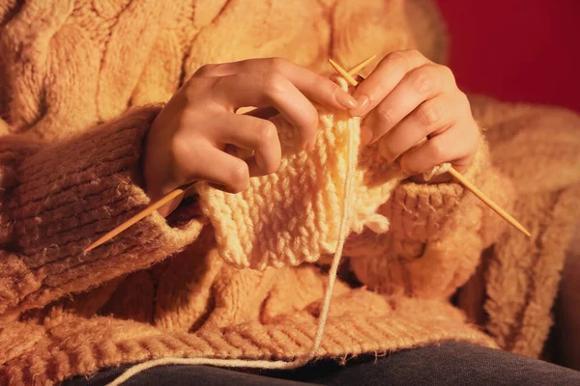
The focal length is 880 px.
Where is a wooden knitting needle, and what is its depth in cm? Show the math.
Position in the image: (450, 170)
Edges: (329, 60), (530, 235)
Size in the image = √((530 - 329)² + (235 - 60)²) = 267 px
Physical size ≈ 17.0 cm
Depth = focal length × physical size / size in the image = 880 × 17.0 / 267 = 56.0 cm
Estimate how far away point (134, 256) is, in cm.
54.2
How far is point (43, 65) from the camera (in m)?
0.629
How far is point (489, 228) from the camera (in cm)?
69.1
